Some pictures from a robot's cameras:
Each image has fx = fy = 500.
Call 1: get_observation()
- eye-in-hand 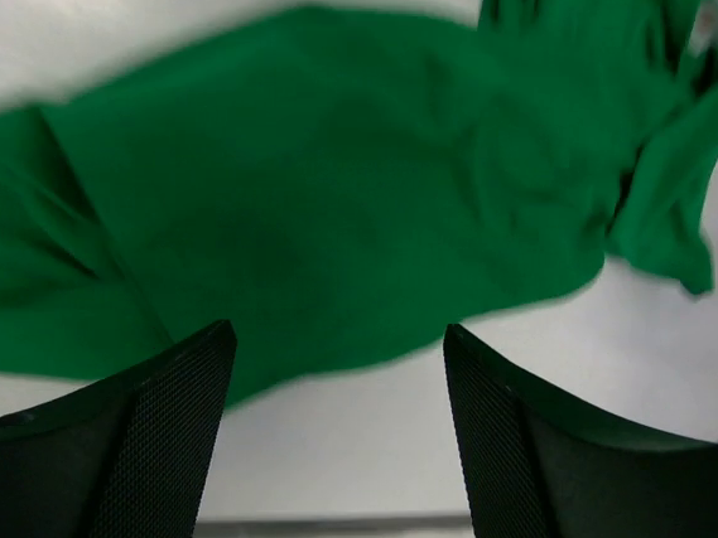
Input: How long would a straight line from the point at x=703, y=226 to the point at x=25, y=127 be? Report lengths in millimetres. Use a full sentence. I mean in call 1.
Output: The vector from the point at x=703, y=226 to the point at x=25, y=127 has a length of 455 millimeters.
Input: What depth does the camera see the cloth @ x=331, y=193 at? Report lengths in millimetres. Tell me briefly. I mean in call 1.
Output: The cloth @ x=331, y=193 sits 235 millimeters from the camera.
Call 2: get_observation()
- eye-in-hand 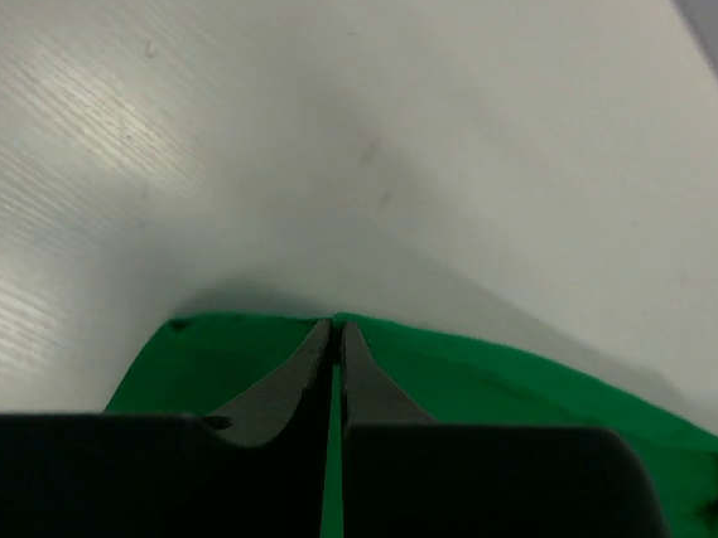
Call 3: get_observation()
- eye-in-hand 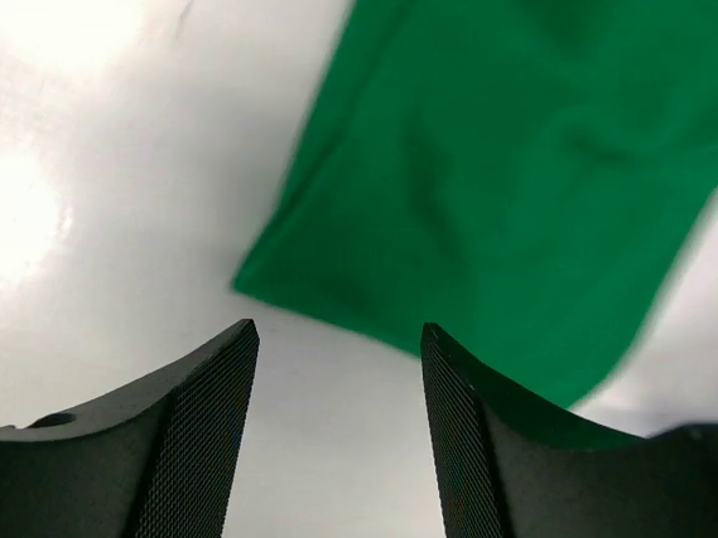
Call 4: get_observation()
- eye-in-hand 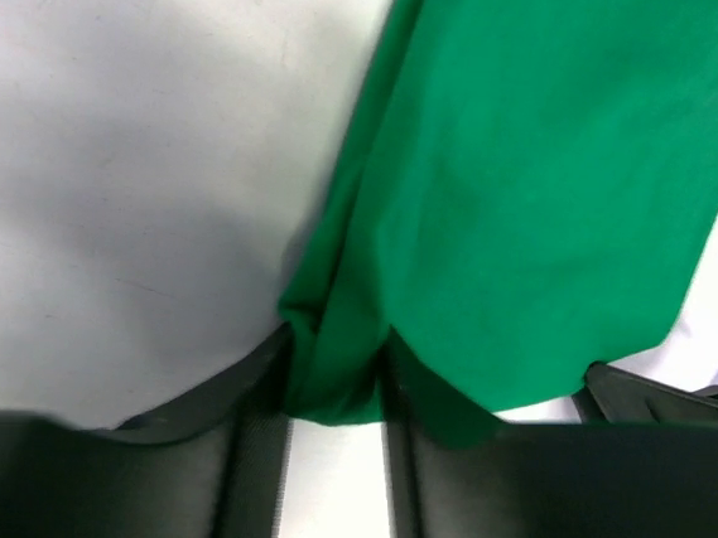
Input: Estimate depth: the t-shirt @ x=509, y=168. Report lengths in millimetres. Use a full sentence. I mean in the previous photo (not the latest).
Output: Relative to the camera, the t-shirt @ x=509, y=168 sits at a depth of 252 millimeters.
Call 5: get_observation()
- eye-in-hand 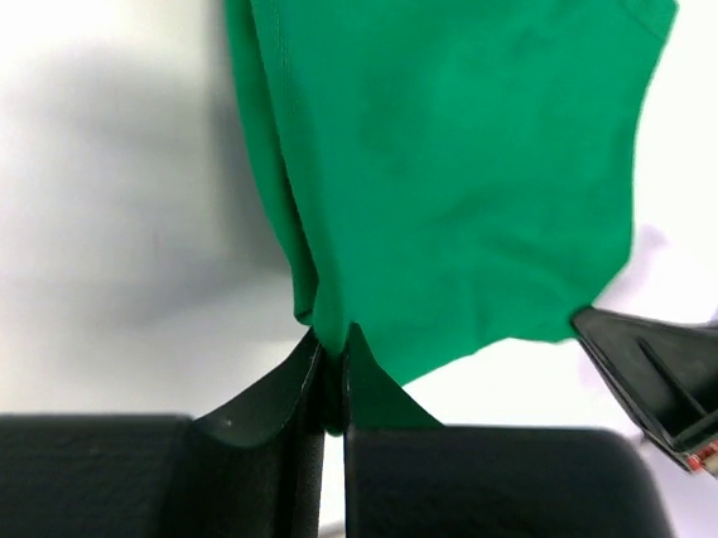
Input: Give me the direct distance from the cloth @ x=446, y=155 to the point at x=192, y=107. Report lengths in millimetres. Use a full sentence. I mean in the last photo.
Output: The actual distance between the cloth @ x=446, y=155 and the point at x=192, y=107 is close to 108 millimeters.
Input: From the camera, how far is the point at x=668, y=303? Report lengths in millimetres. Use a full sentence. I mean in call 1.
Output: The estimated depth of the point at x=668, y=303 from the camera is 413 millimeters.
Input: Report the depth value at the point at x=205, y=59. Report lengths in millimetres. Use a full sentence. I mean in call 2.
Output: The estimated depth of the point at x=205, y=59 from the camera is 239 millimeters.
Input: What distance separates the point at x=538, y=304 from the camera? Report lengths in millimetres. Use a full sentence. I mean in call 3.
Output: The camera is separated from the point at x=538, y=304 by 285 millimeters.
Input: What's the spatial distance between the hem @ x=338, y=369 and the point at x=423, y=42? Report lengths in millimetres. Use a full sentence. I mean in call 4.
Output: Measured point to point, the hem @ x=338, y=369 and the point at x=423, y=42 are 90 millimeters apart.
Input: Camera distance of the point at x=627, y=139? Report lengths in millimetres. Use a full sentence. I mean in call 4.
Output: The estimated depth of the point at x=627, y=139 from the camera is 209 millimeters.
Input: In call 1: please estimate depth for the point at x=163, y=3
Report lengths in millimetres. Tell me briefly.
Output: The point at x=163, y=3 sits 183 millimeters from the camera.
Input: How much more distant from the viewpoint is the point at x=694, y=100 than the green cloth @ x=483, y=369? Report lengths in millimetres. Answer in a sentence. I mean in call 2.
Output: The distance from the camera to the point at x=694, y=100 minus the distance to the green cloth @ x=483, y=369 comes out to 52 millimeters.
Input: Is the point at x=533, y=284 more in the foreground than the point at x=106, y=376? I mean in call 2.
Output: no
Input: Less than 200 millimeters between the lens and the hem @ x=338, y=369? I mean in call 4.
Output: yes
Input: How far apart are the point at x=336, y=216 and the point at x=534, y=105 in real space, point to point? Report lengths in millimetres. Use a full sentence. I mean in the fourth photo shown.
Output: The point at x=336, y=216 and the point at x=534, y=105 are 83 millimeters apart.
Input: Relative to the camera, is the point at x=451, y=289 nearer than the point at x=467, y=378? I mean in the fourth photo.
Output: yes
